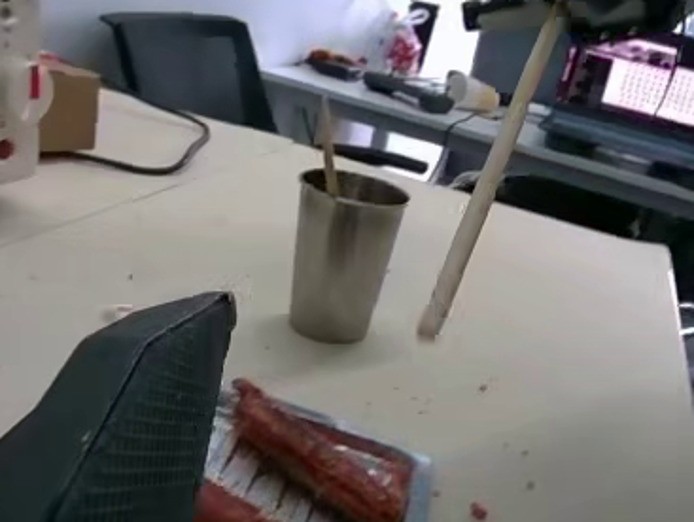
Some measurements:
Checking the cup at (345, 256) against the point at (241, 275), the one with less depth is the cup at (345, 256).
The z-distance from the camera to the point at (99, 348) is 7.9 cm.
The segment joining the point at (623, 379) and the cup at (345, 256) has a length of 19.1 cm.
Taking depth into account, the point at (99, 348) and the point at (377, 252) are 34.3 cm apart.
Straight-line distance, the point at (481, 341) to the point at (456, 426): 10.9 cm.
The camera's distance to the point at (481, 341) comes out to 46.3 cm.
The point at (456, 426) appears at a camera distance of 36.4 cm.
